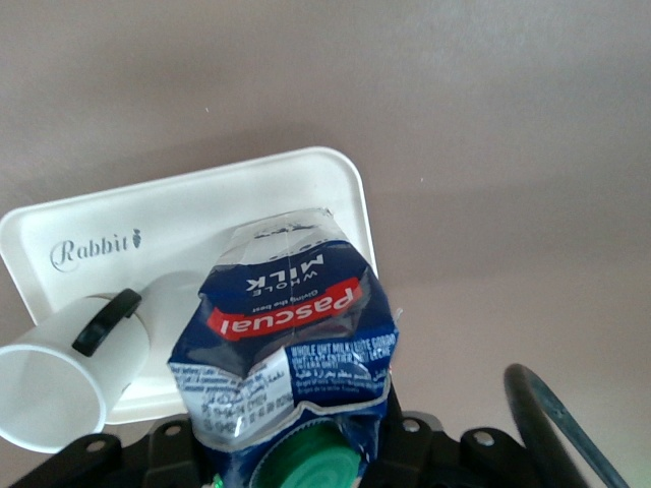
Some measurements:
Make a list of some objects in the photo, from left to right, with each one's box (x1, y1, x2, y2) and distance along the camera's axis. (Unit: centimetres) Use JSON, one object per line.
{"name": "white tray", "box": [0, 147, 376, 424], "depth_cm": 32.5}
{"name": "white mug", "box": [0, 289, 150, 453], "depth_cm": 29.8}

